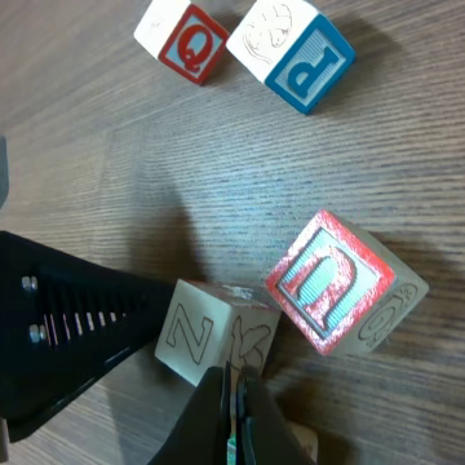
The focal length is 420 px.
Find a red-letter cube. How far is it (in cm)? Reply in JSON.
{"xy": [341, 283], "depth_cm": 11.2}
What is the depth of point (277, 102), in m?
0.180
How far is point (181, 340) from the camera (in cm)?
14.6
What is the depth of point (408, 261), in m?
0.132
